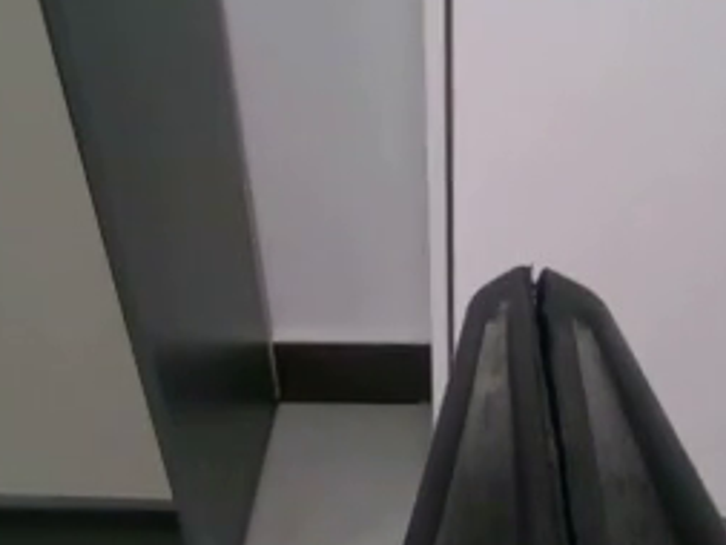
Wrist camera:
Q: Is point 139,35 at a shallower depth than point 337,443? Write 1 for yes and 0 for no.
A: 1
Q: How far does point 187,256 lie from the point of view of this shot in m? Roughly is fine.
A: 0.64
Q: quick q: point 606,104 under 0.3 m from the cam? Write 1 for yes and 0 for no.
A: 0
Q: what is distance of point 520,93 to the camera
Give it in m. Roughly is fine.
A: 0.45
